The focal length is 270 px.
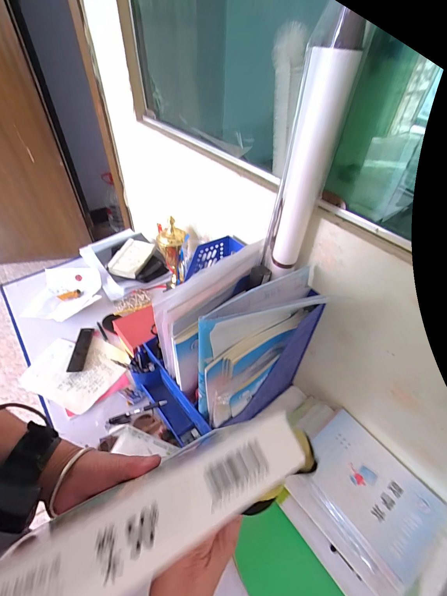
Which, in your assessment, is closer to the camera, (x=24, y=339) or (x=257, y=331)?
(x=257, y=331)

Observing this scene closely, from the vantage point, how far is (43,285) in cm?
87.0

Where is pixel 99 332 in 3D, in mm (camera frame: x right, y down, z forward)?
(-346, 95, 766)

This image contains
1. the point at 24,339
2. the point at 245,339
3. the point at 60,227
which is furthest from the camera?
the point at 60,227

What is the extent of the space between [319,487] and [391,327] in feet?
0.996

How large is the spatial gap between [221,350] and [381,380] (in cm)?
27.3

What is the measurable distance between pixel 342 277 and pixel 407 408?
23.5 centimetres

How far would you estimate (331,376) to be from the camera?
555 mm

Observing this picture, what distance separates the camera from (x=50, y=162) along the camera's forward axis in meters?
1.366

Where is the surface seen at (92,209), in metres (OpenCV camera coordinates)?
(-0.949, -0.641, 1.989)

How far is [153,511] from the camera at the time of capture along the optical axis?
133mm

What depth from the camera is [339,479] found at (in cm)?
48.1

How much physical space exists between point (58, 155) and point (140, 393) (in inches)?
51.53

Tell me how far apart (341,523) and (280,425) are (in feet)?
1.426

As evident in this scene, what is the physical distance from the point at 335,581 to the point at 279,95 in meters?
0.739

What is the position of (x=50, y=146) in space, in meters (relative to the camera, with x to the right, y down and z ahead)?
(-0.823, -0.721, 1.309)

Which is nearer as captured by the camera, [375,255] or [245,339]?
[375,255]

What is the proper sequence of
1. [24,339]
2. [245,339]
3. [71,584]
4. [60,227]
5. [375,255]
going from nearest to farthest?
[71,584]
[375,255]
[245,339]
[24,339]
[60,227]

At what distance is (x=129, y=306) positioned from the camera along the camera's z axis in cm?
82.1

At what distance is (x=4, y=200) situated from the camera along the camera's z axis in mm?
1459

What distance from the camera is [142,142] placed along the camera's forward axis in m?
0.788

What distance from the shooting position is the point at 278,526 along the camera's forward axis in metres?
0.483

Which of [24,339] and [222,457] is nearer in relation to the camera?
[222,457]
